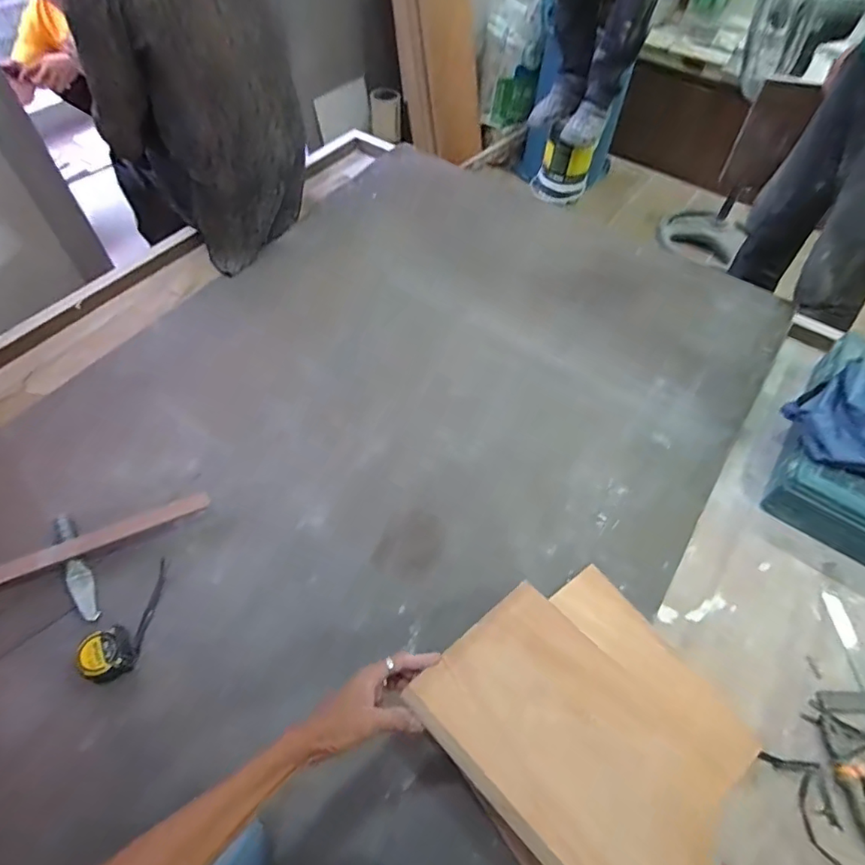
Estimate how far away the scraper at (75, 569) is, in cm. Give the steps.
Opposite edges: (58, 516), (93, 623)
Actual size ~ 19.2 cm
Size in the image = sqrt((93 - 58)**2 + (623 - 516)**2) = 113 px
Focal length ~ 520 px
Depth = focal length * actual size / size in the image = 520 * 19.2 / 113 = 88.4 cm
